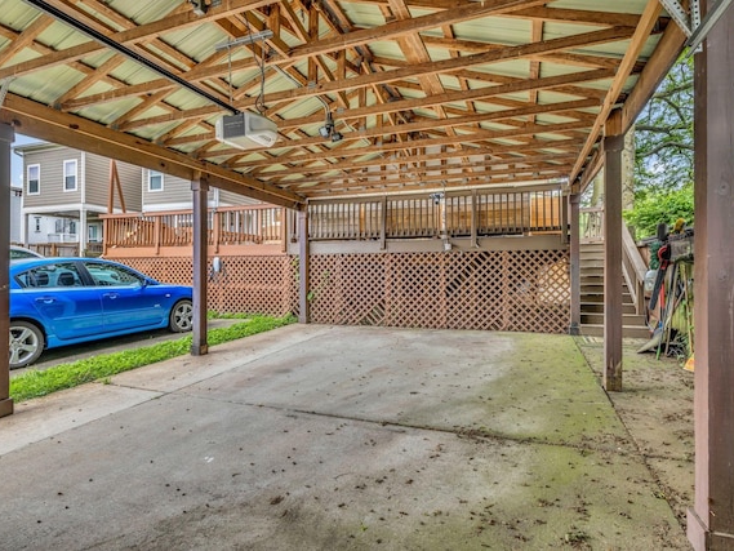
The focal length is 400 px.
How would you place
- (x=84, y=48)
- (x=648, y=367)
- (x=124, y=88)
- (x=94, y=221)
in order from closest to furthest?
(x=84, y=48) < (x=124, y=88) < (x=648, y=367) < (x=94, y=221)

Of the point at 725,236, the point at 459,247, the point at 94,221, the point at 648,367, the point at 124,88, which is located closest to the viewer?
the point at 725,236

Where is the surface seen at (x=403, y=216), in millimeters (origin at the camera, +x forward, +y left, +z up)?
(8138, -751, 1216)

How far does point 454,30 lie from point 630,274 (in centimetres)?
594

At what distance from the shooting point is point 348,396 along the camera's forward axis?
378 cm

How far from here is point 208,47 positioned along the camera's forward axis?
3.52m

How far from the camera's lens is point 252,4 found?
2309 mm

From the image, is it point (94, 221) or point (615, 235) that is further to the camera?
point (94, 221)

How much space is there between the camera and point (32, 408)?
3568 millimetres

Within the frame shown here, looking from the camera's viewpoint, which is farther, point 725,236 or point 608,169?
point 608,169

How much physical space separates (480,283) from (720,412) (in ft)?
19.5

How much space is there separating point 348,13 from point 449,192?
4514mm

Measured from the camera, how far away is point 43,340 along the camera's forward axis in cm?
525

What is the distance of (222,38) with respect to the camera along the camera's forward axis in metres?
3.45

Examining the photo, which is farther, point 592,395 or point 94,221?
point 94,221

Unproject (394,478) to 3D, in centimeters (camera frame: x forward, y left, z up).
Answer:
(229, -16, -117)

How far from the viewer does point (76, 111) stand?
380 cm

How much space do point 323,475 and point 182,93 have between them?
3.73 meters

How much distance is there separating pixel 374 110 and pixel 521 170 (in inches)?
134

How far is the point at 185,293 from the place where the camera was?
7475 millimetres

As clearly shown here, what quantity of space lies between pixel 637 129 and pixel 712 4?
1511cm

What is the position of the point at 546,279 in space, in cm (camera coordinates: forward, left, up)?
(721, -330, -7)

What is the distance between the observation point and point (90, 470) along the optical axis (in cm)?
246
